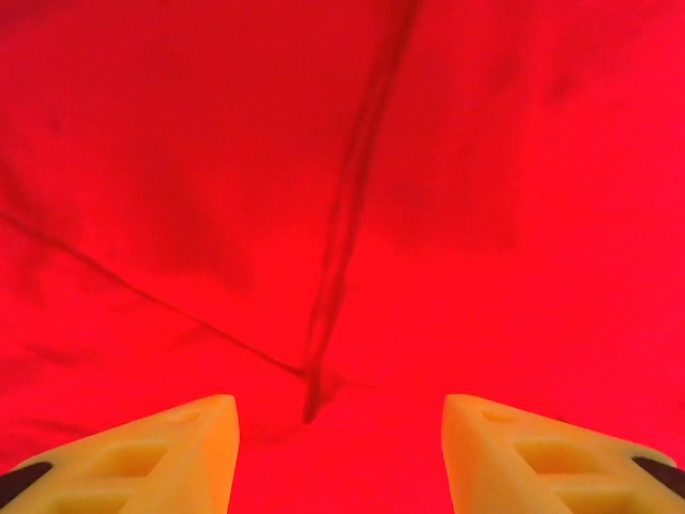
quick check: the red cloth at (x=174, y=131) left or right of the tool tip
Left

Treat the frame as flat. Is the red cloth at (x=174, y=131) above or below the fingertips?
Above

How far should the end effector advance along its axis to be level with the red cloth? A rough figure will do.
45 millimetres

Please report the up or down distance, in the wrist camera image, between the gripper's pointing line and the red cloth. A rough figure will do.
54 millimetres up

